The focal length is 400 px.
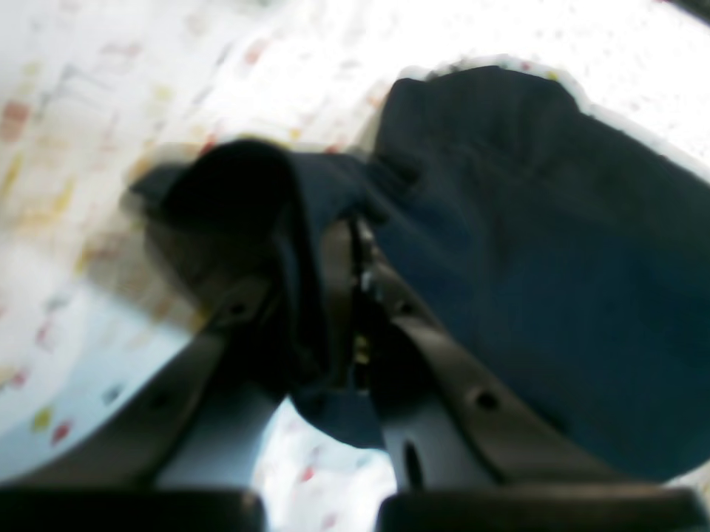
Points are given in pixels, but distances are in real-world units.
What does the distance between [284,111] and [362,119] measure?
1.96 inches

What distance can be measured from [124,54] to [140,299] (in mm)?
129

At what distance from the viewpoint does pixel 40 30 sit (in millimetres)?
185

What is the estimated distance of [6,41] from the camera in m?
0.178

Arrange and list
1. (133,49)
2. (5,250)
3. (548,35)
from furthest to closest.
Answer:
(548,35)
(133,49)
(5,250)

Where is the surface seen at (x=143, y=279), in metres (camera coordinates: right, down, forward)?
(-0.103, 0.007, 0.188)

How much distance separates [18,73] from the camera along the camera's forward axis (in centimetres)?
17.8

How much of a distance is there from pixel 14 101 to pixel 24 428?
0.487ft

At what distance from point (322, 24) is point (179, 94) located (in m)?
0.108

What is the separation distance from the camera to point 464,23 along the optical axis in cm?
31.3

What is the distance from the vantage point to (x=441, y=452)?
0.215ft

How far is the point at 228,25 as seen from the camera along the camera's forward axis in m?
0.229

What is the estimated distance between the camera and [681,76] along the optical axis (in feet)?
1.445

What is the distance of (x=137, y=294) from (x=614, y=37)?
1.544 feet

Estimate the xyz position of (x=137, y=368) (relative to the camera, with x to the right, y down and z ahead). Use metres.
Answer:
(-0.102, 0.048, 0.181)

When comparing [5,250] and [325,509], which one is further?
[325,509]

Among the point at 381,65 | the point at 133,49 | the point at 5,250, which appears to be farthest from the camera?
the point at 381,65

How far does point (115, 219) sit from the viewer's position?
0.614ft

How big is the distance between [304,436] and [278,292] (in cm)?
14.0

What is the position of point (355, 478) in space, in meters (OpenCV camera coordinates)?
(0.000, 0.116, 0.217)

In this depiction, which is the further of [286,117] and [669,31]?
[669,31]

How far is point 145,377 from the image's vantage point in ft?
0.597

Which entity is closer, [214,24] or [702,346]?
[214,24]
